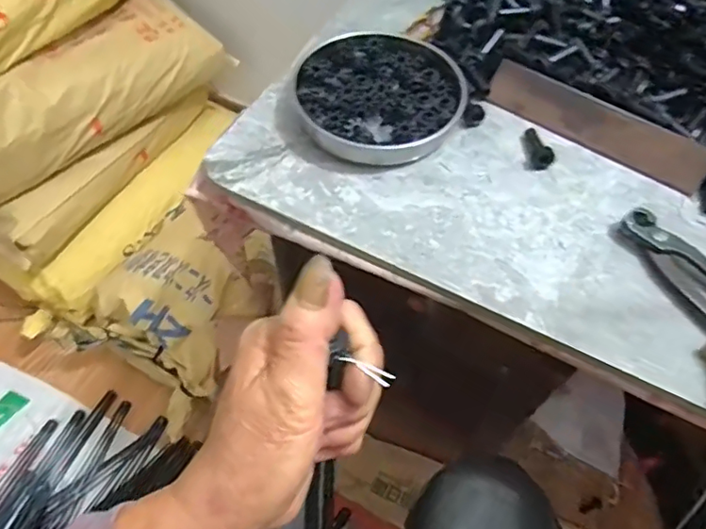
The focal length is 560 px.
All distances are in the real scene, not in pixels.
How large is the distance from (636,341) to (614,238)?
0.276 ft

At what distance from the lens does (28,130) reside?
3.159 feet

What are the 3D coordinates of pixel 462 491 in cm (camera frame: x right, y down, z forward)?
(9.8, 20.4, 50.3)

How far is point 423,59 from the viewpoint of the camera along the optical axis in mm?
496

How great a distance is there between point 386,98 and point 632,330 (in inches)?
10.39

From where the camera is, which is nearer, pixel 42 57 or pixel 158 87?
pixel 42 57

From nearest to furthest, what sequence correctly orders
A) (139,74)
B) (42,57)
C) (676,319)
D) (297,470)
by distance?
1. (297,470)
2. (676,319)
3. (42,57)
4. (139,74)

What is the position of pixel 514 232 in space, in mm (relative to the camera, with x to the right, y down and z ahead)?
(120, -24, 415)

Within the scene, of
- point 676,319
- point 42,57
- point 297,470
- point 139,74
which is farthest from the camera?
point 139,74

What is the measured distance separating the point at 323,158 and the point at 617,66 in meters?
0.279

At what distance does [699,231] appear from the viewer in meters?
0.416

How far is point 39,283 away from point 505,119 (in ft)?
3.440

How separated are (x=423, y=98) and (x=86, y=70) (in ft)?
2.627

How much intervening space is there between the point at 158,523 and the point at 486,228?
0.953 ft

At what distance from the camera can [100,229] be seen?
1.200 meters

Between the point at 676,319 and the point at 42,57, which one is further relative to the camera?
the point at 42,57

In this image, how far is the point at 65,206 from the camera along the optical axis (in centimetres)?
106.2

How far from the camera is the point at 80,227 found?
1.134 meters

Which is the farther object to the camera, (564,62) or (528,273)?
(564,62)

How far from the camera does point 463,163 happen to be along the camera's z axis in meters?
0.450

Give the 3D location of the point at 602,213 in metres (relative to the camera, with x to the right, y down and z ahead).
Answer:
(0.191, -0.039, 0.428)

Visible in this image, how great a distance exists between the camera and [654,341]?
36.8 centimetres

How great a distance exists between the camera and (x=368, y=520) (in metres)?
1.009
